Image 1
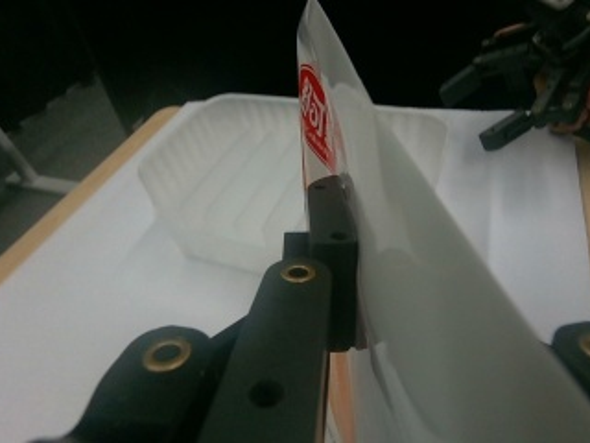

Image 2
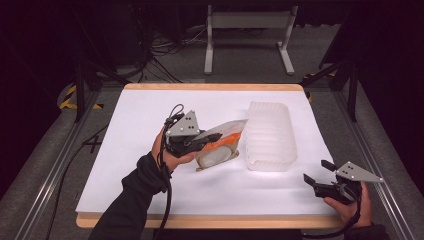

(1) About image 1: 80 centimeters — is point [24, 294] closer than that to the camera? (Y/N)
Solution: Y.
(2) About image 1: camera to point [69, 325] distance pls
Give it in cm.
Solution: 34.8
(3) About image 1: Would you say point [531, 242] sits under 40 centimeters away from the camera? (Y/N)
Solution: Y.
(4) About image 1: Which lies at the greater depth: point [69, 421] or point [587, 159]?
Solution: point [587, 159]
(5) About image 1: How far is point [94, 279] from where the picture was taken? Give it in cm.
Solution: 38.1
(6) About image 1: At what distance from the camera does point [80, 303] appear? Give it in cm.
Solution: 36.4
